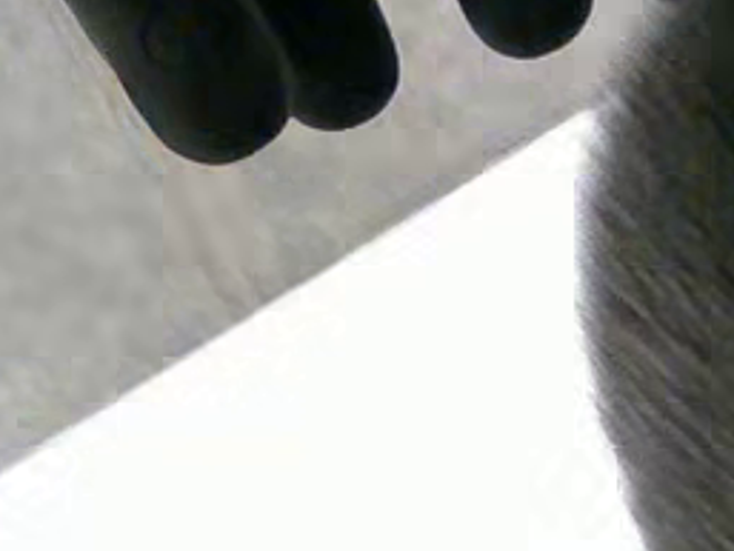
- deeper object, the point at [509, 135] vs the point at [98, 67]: The point at [509, 135].
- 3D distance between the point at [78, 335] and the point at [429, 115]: 22.1 cm.
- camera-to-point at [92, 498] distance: 51.5 cm.
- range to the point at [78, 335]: 58.9 cm.
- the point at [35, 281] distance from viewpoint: 57.9 cm.
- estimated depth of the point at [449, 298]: 53.3 cm.
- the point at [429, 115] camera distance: 64.4 cm.
